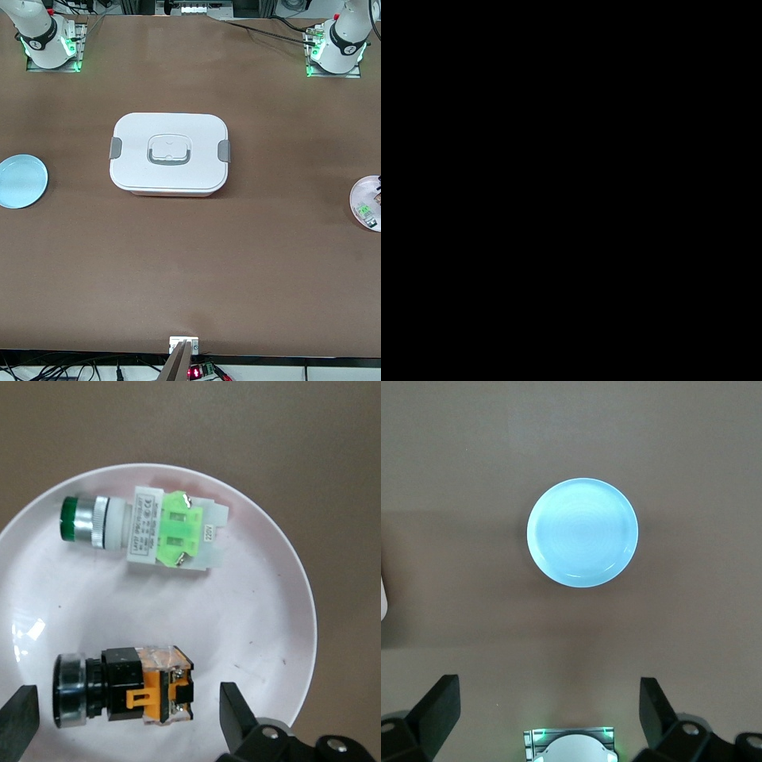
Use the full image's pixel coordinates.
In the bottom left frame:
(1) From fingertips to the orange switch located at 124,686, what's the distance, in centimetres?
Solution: Roughly 2.4 centimetres.
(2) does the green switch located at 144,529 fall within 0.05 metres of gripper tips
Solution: No.
